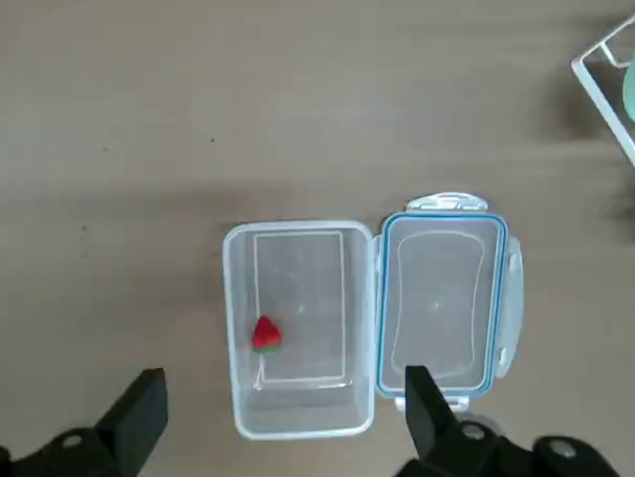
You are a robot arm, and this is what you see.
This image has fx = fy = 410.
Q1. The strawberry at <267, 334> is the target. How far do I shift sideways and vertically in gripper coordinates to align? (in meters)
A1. Left 0.037 m / down 0.084 m.

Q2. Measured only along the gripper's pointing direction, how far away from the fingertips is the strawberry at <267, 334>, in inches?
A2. Approx. 9.8 in.

